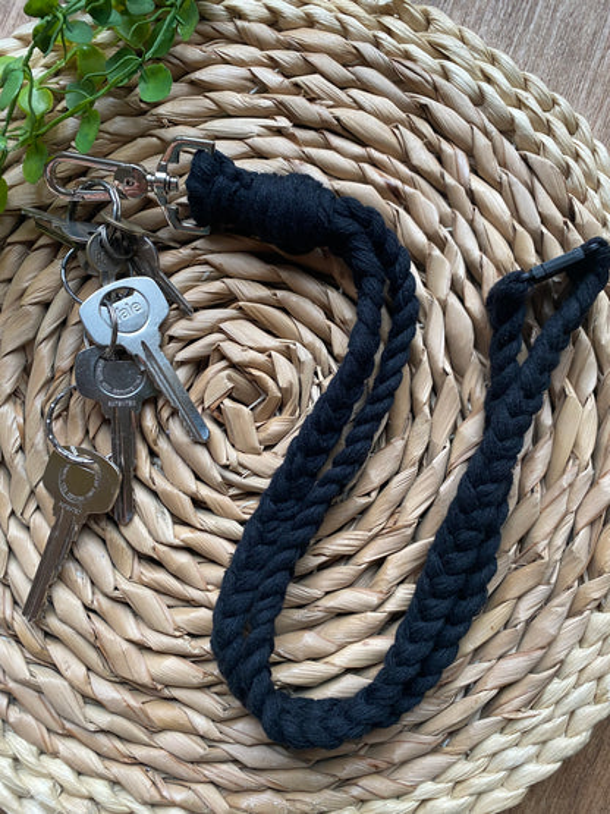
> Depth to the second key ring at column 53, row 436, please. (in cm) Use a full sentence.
The distance from the camera to the second key ring at column 53, row 436 comes out to 44.9 cm.
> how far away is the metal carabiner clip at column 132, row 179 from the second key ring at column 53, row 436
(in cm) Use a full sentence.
The estimated distance from the metal carabiner clip at column 132, row 179 to the second key ring at column 53, row 436 is 9.1 cm.
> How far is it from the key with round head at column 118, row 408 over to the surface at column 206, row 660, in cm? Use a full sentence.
The key with round head at column 118, row 408 and the surface at column 206, row 660 sit about 9.0 cm from each other.
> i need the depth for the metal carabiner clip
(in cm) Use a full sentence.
The range from the camera to the metal carabiner clip is 43.8 cm.
